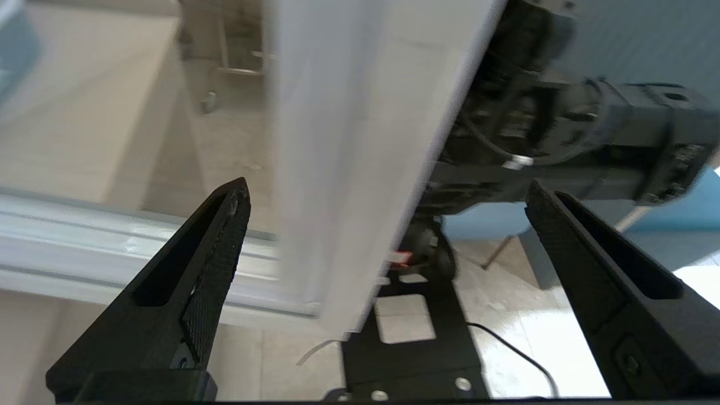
closer one? the spot at pixel (79, 187) / the spot at pixel (326, 384)
=> The spot at pixel (79, 187) is in front.
checking depth order, the spot at pixel (284, 367) or the spot at pixel (669, 388) nearer the camera?
=> That's the spot at pixel (669, 388).
Work out how far the spot at pixel (564, 90) is from the camera's viewpoint. A rough figure will do.
=> 32 centimetres, roughly.
am i right that the spot at pixel (53, 70) is further from camera than the spot at pixel (593, 290)
Reply YES or NO.
=> YES
Please determine how far apart the spot at pixel (593, 290) and the spot at pixel (326, 384) are. A rough figure will do.
=> roughly 121 centimetres
